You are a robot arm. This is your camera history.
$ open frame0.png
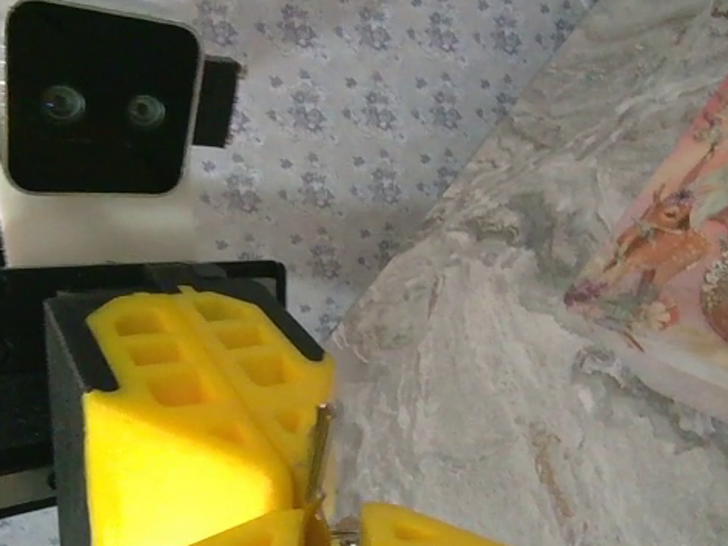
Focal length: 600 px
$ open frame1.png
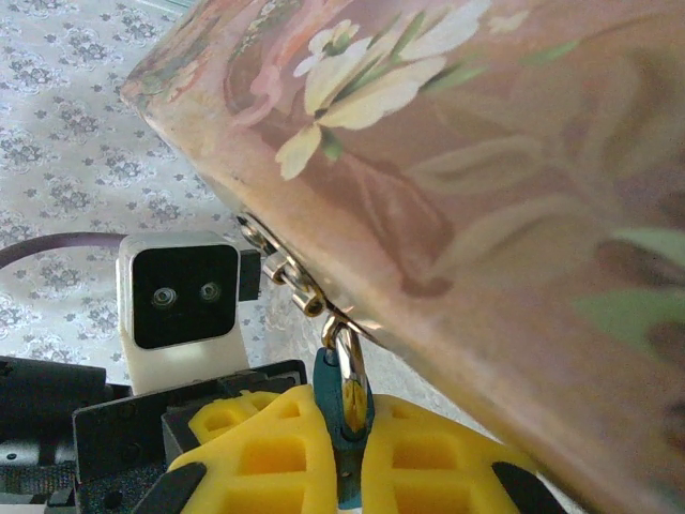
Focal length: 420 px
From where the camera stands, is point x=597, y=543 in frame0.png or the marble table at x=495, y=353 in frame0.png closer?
point x=597, y=543 in frame0.png
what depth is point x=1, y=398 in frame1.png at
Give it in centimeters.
19.3
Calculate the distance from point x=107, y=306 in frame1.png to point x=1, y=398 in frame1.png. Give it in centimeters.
47.4
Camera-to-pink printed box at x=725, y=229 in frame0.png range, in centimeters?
28.6
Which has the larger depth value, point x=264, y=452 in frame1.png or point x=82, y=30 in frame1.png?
point x=82, y=30 in frame1.png
